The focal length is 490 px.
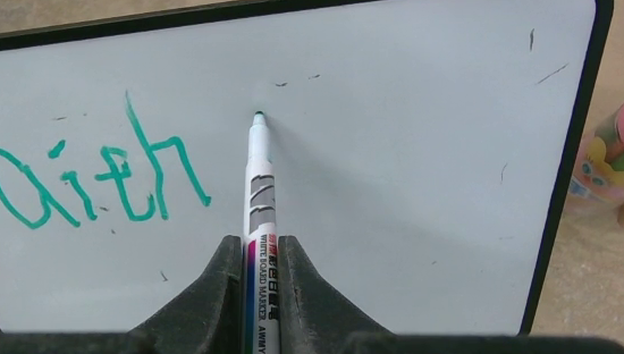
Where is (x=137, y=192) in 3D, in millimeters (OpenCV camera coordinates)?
(-78, 7, 213)

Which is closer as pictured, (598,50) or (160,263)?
(598,50)

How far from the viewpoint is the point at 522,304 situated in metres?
0.264

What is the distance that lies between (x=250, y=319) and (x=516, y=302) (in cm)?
20.0

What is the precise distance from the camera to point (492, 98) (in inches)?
7.78

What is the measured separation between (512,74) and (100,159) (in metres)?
0.167

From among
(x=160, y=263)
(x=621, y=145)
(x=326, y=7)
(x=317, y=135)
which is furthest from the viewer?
(x=621, y=145)

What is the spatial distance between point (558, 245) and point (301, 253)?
270 millimetres

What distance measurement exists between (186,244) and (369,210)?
0.285 feet

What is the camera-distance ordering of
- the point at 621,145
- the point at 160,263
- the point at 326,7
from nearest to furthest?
the point at 326,7, the point at 160,263, the point at 621,145

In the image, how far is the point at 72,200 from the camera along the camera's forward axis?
0.697 ft

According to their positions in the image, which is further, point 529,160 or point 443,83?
point 529,160

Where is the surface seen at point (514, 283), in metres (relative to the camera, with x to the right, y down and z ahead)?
(0.101, 0.054, 0.256)

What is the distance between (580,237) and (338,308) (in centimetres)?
30.3

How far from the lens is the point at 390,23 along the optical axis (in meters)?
0.179

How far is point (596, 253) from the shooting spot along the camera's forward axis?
1.103 feet

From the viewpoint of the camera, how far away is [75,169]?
205 mm

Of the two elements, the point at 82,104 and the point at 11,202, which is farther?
the point at 11,202

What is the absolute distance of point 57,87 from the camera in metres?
0.184

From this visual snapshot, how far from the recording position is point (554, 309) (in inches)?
12.78

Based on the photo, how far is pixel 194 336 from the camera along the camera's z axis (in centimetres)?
7.4

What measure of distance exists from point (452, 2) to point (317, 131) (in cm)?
6.7

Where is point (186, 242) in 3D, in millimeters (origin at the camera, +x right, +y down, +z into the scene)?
(-60, 31, 229)
